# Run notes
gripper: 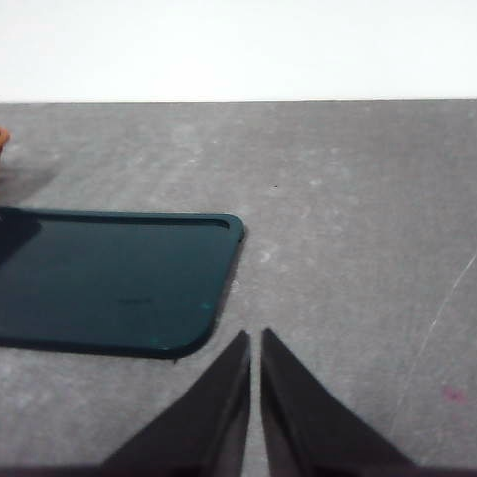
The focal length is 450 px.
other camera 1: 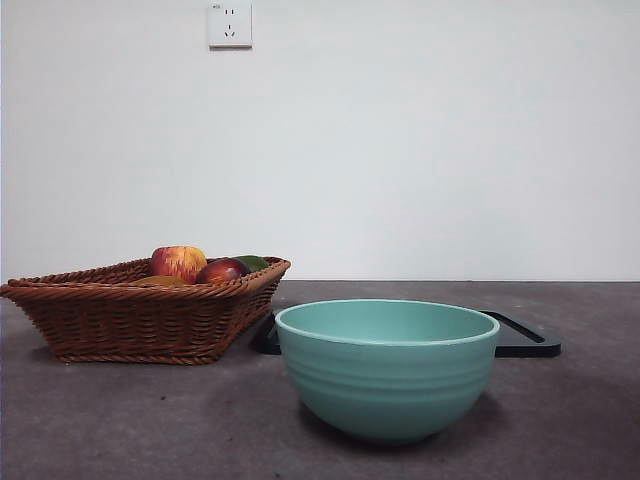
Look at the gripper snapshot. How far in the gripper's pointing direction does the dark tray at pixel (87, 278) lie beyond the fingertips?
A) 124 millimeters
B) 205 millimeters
B
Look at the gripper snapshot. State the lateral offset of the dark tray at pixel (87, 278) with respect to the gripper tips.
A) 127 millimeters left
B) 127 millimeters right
A
